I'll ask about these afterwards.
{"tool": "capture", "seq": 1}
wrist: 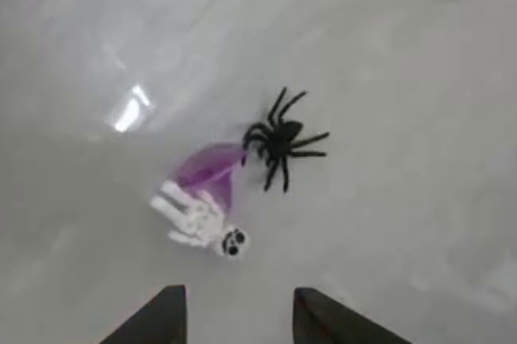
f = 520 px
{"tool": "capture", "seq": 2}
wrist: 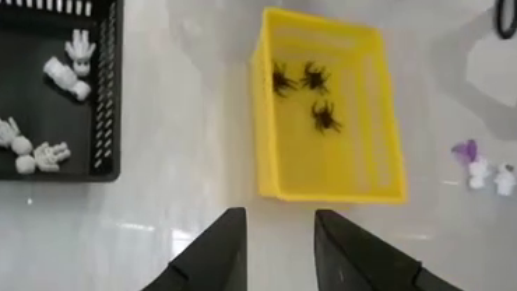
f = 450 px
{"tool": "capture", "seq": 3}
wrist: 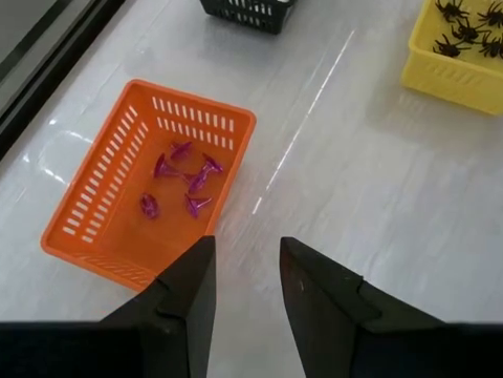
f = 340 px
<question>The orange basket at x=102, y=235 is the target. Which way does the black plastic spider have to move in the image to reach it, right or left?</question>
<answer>left</answer>
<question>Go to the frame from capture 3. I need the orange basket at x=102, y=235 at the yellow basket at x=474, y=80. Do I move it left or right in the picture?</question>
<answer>right</answer>
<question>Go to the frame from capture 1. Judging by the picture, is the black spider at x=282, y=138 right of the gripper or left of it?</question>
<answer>right</answer>
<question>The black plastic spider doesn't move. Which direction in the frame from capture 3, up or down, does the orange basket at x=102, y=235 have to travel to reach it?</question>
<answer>up</answer>
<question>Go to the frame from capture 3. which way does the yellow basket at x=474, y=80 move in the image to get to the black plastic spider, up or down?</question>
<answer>up</answer>
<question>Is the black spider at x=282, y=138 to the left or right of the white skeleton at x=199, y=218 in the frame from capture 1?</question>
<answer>right</answer>
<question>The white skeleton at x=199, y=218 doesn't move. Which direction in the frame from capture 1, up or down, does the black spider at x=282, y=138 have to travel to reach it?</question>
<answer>down</answer>
